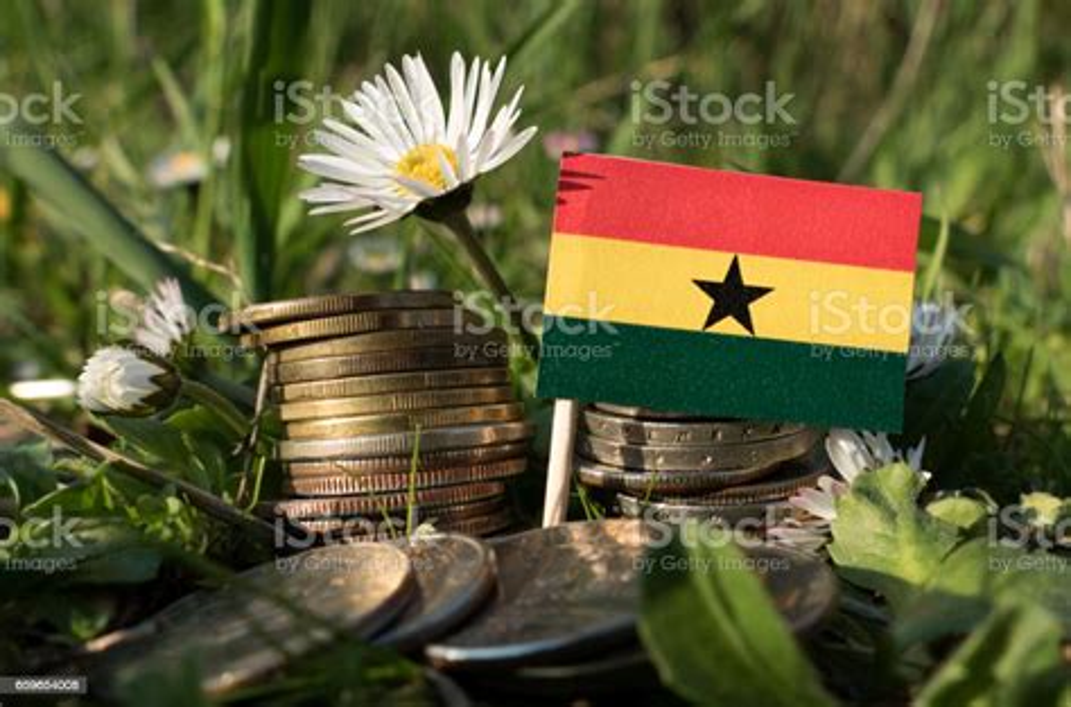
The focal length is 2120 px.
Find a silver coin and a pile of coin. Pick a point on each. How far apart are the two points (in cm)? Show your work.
Silver coin: pixel (267, 617), depth ≈ 17.8 cm
Pile of coin: pixel (389, 412), depth ≈ 20.0 cm
Difference across the image ≈ 1.9 cm
Depth difference = 20.0 - 17.8 = 2.2 cm
Total distance = sqrt(difference across the image^2 + depth difference^2) = sqrt(1.9^2 + 2.2^2) = 2.9 cm
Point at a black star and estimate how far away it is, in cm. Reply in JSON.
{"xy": [730, 297], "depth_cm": 20.0}
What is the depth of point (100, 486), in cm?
19.9
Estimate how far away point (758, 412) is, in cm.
19.9
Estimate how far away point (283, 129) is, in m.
0.26
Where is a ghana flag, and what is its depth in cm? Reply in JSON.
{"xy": [728, 294], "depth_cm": 20.0}
